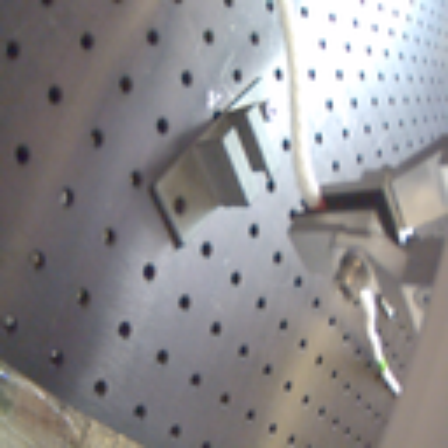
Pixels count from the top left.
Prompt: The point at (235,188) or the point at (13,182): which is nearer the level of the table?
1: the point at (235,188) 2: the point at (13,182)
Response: 2: the point at (13,182)

